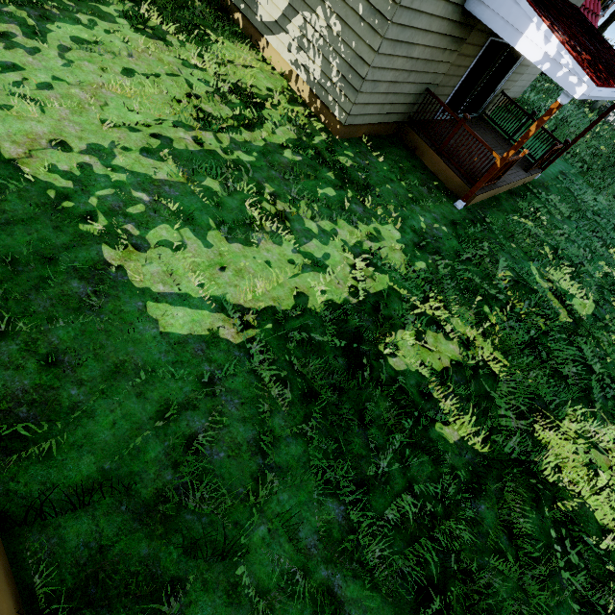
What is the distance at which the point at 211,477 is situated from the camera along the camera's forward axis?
10.8 ft

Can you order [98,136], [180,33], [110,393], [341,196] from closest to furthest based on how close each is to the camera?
[110,393], [98,136], [341,196], [180,33]

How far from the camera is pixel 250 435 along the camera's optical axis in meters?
3.62

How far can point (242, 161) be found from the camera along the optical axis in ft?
19.6

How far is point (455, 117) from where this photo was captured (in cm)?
778

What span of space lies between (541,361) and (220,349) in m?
6.24

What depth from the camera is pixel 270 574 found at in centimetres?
306

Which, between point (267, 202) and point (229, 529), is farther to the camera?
point (267, 202)

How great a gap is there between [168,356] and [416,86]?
8.59m

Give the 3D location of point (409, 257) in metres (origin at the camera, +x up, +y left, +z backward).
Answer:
(1.04, -2.11, -6.35)

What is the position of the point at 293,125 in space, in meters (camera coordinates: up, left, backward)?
(4.30, 0.33, -7.27)

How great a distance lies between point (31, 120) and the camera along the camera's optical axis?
4723 mm

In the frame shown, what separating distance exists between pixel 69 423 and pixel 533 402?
21.6 ft

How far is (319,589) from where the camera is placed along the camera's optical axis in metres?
3.12

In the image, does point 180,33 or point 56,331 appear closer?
point 56,331

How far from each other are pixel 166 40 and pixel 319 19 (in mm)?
3559

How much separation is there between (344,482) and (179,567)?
1844 millimetres

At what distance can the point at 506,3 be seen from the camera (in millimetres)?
5926

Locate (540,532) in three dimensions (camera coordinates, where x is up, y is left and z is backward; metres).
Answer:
(-3.16, -3.27, -4.31)

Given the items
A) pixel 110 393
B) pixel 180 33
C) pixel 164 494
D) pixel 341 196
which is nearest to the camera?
pixel 164 494

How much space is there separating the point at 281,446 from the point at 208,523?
1034 millimetres

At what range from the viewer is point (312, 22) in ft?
22.8
